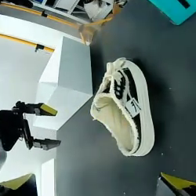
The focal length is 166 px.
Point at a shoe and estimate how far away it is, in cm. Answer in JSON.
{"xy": [124, 112], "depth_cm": 31.7}
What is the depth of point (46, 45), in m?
1.975
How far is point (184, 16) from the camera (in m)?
0.287
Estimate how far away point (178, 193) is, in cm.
8.0
